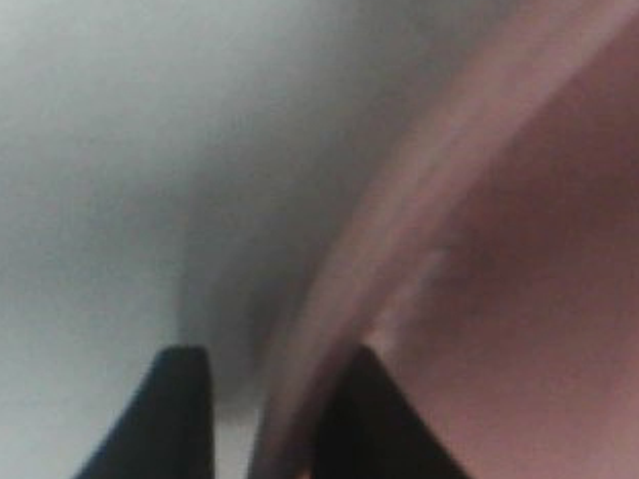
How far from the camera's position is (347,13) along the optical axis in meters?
0.11

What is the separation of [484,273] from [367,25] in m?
0.04

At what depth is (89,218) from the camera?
0.378 ft

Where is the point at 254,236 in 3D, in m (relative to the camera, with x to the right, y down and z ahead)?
(-0.008, 0.000, 0.120)

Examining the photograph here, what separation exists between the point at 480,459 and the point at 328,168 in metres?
0.05

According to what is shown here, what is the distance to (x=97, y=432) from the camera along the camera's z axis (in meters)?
0.13

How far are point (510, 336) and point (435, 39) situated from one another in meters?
0.04

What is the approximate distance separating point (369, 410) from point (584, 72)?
46 mm

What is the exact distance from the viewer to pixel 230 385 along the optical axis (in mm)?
129

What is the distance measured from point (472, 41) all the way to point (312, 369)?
0.137 ft

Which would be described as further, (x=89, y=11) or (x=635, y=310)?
(x=635, y=310)

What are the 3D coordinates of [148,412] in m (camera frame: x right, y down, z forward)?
(-0.017, 0.017, 0.100)

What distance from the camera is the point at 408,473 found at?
0.09 m

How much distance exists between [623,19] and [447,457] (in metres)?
0.05

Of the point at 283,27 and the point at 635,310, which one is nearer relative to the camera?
the point at 283,27

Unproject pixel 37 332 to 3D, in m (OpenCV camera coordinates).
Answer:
(-0.033, 0.011, 0.121)

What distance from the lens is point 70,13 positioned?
0.343 feet

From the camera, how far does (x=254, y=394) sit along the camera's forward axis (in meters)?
0.13

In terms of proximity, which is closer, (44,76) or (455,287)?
(44,76)

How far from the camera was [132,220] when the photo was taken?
0.381ft

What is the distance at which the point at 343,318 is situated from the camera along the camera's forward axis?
0.408ft
